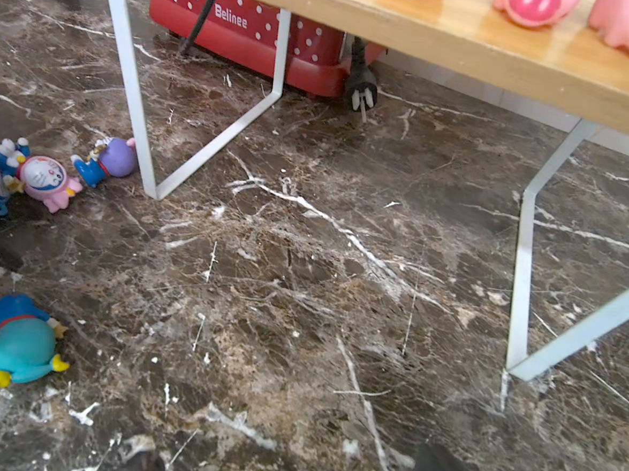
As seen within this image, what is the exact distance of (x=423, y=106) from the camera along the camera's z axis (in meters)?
0.459

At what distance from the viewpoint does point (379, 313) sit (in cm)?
25.1

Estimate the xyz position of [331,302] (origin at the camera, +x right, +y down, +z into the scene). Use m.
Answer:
(0.011, 0.044, 0.248)

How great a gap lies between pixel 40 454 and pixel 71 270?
106 mm

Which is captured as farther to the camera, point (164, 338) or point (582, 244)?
point (582, 244)

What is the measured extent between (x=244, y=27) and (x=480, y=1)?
11.72 inches

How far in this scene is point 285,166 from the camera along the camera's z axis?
0.336m

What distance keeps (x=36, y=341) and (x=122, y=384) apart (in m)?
0.047

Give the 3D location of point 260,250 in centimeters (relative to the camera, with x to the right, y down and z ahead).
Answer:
(-4.1, 1.1, 26.6)

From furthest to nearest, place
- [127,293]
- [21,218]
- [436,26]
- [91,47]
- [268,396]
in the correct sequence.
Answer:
[91,47], [21,218], [127,293], [268,396], [436,26]

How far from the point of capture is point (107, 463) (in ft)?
0.531

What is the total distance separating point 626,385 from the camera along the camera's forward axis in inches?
9.89

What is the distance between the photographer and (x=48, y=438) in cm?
16.3

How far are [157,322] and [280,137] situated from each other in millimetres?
216

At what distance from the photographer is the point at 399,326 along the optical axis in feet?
0.810

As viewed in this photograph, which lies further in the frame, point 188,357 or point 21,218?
point 21,218

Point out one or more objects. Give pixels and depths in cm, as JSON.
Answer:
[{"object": "teal-headed figurine", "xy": [22, 341], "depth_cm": 16.7}, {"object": "red polka-dot toaster", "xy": [250, 36], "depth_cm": 40.3}]

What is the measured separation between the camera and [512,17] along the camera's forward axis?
0.155 metres
